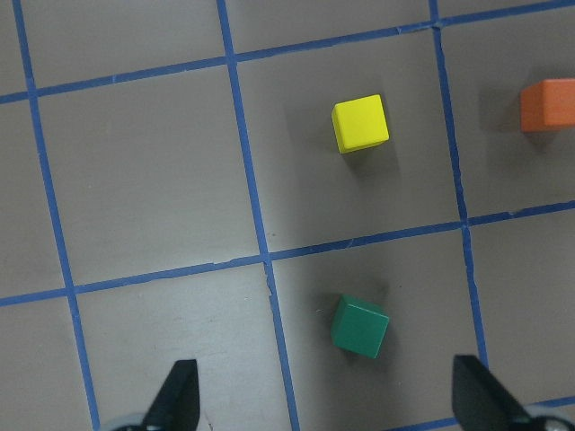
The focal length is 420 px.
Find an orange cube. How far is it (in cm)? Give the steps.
Pixel: (548, 102)
Endpoints: (547, 79), (547, 130)
Span in pixels = 130 - 79 = 51 px
Actual span ~ 5.5 cm
Depth = focal length * actual span / span in pixels = 420 * 5.5 / 51 = 45.3 cm
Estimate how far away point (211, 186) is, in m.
0.496
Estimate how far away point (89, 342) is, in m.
0.504
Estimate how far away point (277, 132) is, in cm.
49.3
